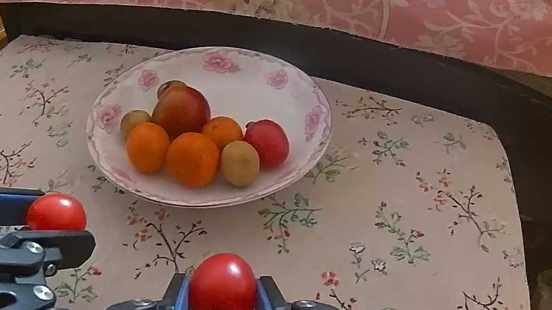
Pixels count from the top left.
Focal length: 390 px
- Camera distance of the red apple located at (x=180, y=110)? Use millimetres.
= 272
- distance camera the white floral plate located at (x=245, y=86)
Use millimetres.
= 332
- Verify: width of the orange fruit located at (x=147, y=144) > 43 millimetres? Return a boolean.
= false
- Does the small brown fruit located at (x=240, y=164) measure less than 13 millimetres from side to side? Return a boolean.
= false
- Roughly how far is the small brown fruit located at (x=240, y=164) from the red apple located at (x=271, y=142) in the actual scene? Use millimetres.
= 29
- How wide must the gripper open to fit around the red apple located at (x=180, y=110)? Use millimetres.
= 38
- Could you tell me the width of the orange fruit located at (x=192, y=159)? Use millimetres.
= 35
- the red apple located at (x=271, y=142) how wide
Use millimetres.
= 23
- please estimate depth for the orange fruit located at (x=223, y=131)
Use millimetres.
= 266
